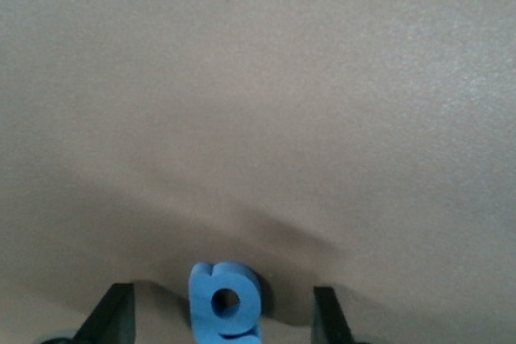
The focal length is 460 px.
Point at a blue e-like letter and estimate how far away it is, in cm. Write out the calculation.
Location: (225, 289)
Endpoints: (190, 309), (260, 309)
Span in the image = 260 - 190 = 70 px
True span: about 2.3 cm
Depth = focal length * true span / span in the image = 460 * 2.3 / 70 = 15.1 cm
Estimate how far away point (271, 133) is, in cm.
14.3
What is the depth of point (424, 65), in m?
0.137
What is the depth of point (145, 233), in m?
0.152
